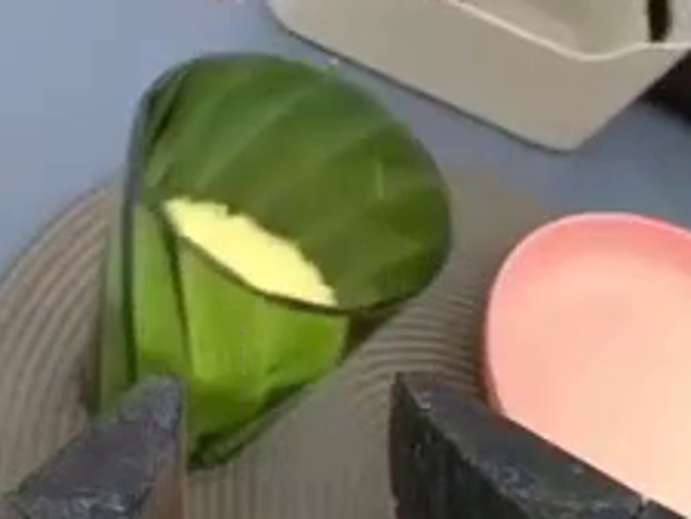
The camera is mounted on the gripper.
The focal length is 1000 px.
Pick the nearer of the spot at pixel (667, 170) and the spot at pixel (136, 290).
The spot at pixel (136, 290).
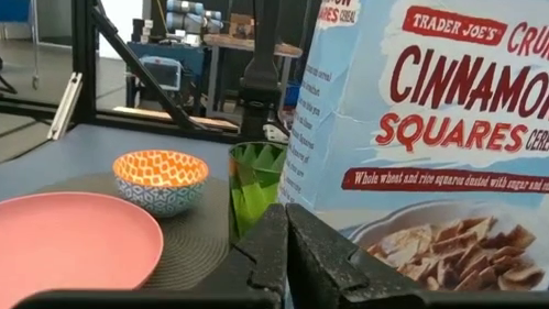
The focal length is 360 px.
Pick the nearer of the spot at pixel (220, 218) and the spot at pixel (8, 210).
The spot at pixel (8, 210).
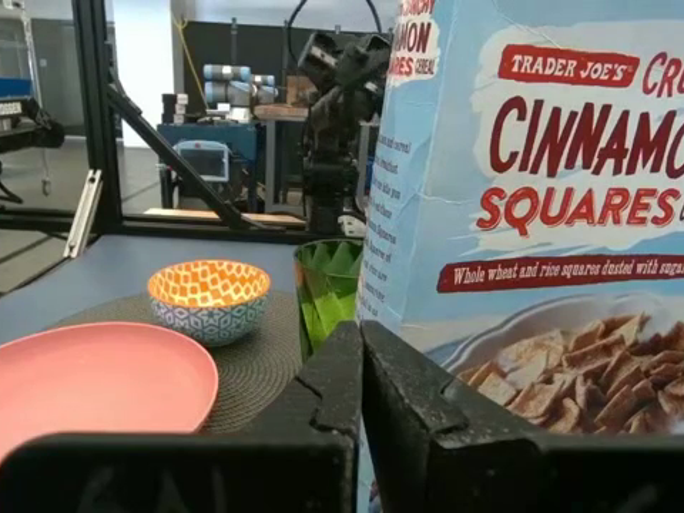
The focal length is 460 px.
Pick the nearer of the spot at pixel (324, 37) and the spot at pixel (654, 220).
The spot at pixel (654, 220).
